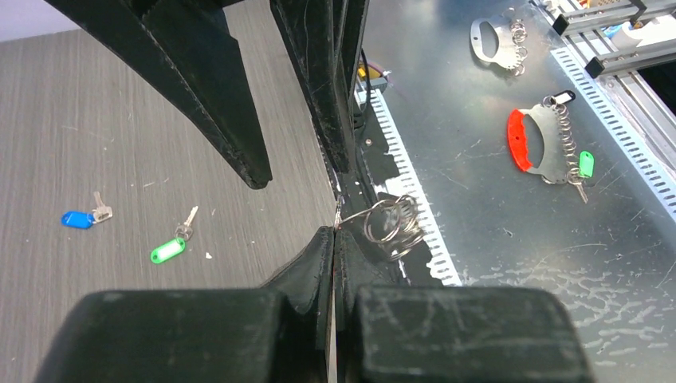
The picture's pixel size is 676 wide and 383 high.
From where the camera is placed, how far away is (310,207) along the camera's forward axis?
0.504m

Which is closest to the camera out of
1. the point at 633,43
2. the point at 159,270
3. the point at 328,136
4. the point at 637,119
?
the point at 328,136

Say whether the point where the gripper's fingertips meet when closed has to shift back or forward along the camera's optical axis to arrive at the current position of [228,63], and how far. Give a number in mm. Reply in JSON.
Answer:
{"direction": "back", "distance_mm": 20}

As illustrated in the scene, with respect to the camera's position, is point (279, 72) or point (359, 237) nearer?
point (359, 237)

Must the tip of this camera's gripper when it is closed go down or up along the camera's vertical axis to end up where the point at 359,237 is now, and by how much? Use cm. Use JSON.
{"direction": "down", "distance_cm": 4.3}

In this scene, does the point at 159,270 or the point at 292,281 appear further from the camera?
the point at 159,270

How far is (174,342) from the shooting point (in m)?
0.031

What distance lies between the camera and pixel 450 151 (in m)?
0.543

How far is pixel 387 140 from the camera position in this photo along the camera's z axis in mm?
551

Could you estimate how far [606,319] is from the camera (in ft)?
1.434

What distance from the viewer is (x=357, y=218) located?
1.626 ft

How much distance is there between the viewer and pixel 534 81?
604 millimetres

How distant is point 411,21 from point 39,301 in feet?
2.458

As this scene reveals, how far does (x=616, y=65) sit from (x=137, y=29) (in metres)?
0.761

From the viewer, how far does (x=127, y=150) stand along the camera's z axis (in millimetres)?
543

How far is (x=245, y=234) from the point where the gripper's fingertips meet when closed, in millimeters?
362

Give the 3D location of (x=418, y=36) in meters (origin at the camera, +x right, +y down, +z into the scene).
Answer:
(0.153, -0.299, 0.652)

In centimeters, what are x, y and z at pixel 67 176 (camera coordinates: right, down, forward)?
(-41.6, -2.6, 52.4)

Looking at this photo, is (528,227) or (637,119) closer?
(528,227)

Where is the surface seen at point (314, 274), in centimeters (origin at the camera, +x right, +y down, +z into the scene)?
(-0.6, 2.1, 9.1)

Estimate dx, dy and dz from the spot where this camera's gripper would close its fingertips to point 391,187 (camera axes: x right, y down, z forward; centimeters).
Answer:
(8.2, -2.6, 36.6)

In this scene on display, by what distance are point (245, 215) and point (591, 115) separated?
58.8cm

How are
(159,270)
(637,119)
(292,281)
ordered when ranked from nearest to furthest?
(292,281) < (159,270) < (637,119)

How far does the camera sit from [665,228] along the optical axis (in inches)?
19.27

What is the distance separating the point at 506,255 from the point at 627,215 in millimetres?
201

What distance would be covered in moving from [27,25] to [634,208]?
1087mm

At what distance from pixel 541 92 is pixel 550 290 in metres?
0.342
